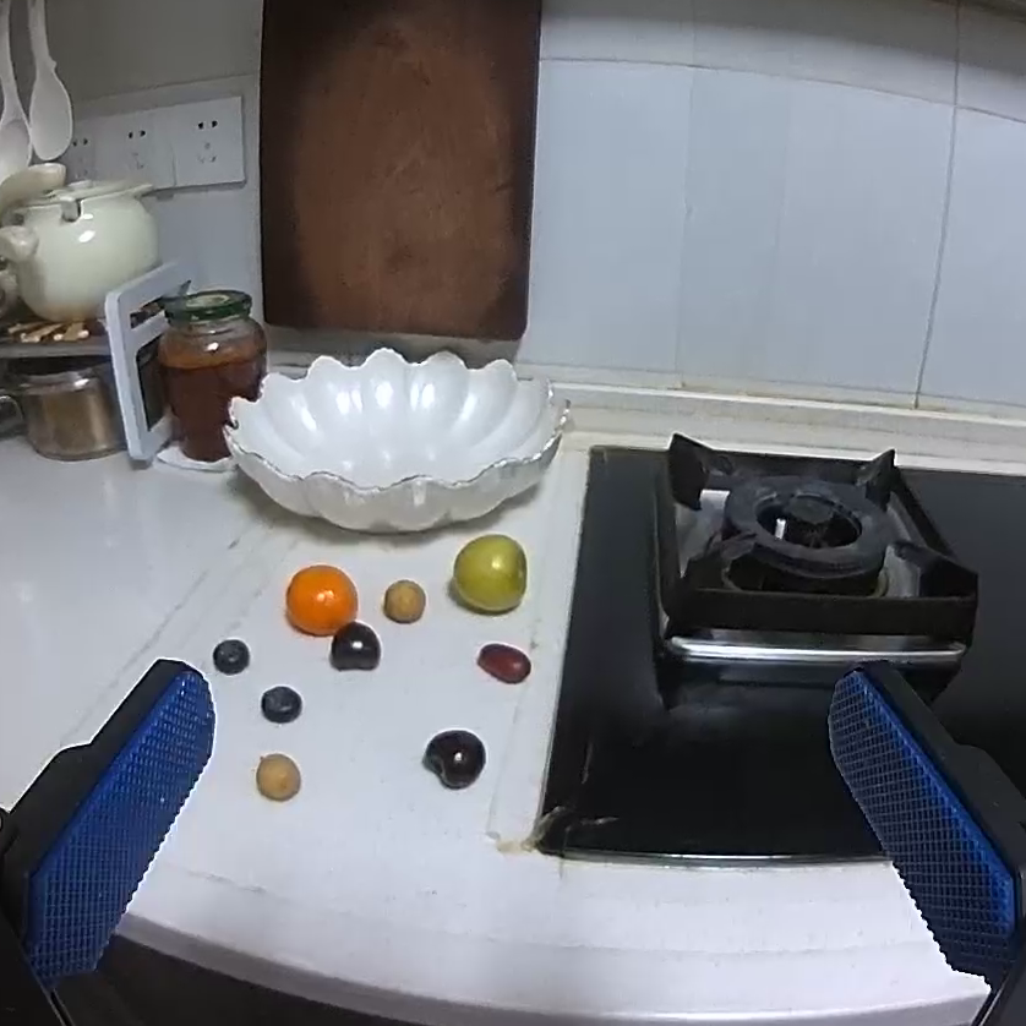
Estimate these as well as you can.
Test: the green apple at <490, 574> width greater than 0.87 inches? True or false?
true
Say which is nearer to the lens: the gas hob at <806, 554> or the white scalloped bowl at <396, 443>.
the gas hob
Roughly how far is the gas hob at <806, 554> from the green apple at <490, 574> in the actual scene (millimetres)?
about 201 millimetres
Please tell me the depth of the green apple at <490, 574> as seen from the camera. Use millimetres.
about 460 millimetres
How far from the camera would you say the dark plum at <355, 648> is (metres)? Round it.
about 0.42 metres
